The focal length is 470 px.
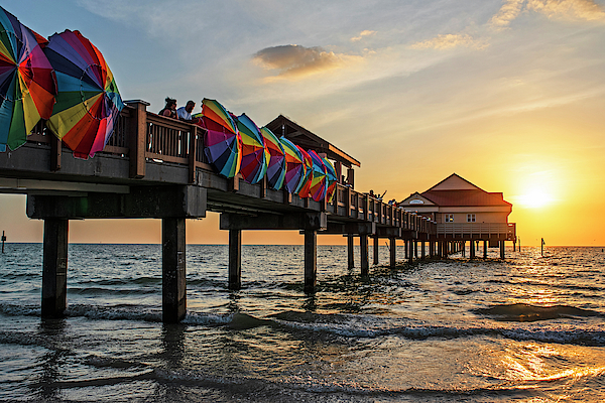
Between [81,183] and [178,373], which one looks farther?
[81,183]

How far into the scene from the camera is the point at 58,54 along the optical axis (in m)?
7.55

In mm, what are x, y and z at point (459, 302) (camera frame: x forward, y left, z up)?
(19203, -6366, -4114)

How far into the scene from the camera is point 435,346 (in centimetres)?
1084

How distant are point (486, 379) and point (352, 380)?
2.37 meters

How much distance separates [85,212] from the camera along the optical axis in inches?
490

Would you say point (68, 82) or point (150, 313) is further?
point (150, 313)

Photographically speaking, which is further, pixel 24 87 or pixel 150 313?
pixel 150 313

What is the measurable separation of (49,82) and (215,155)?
187 inches

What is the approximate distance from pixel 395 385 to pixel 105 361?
556 centimetres

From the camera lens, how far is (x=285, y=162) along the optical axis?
15391 millimetres

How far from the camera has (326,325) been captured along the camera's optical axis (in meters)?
12.8

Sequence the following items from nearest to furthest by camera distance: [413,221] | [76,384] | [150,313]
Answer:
[76,384] → [150,313] → [413,221]

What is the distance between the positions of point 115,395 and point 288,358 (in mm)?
3456

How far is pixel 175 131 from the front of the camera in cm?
1062

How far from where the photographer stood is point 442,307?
57.4ft

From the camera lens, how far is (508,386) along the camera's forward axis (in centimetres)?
779

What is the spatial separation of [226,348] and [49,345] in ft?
13.3

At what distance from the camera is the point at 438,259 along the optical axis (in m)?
63.9

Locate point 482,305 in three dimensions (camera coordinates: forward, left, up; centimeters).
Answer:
(1845, -702, -407)

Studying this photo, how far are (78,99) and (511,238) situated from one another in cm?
5600

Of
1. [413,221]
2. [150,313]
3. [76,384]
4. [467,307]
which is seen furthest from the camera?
[413,221]

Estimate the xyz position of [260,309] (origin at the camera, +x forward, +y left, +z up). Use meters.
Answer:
(16.78, 1.48, -3.85)
